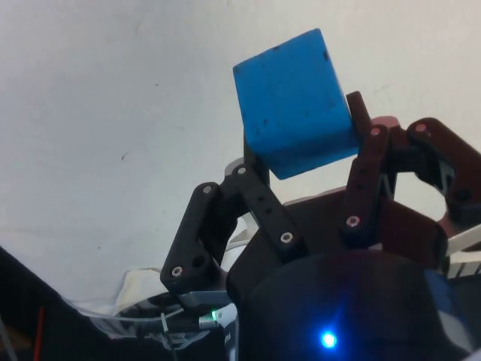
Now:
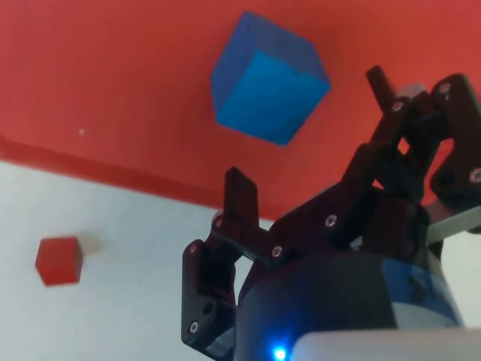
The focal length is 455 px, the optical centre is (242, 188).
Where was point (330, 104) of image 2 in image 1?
out of view
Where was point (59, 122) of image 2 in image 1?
out of view
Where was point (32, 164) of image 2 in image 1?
out of view
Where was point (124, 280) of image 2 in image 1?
out of view
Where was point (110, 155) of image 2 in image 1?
out of view
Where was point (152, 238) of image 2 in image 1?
out of view
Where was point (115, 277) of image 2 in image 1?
out of view
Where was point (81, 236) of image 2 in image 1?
out of view
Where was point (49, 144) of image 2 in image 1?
out of view
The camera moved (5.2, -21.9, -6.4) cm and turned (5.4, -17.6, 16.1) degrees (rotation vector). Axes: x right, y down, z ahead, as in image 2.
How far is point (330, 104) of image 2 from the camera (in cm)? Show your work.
Same point in image 1: out of view, so can't triangulate
Depth by eye: about 31.9 cm
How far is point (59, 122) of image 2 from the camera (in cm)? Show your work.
Same point in image 1: out of view, so can't triangulate
Depth by eye: about 30.2 cm
